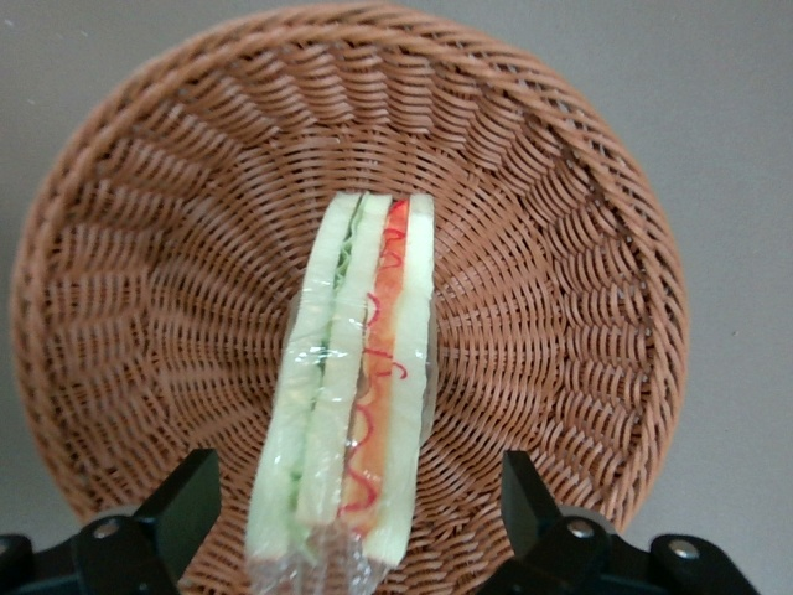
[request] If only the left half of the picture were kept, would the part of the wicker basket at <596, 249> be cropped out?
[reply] Yes
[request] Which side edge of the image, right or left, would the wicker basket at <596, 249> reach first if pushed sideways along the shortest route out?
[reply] Right
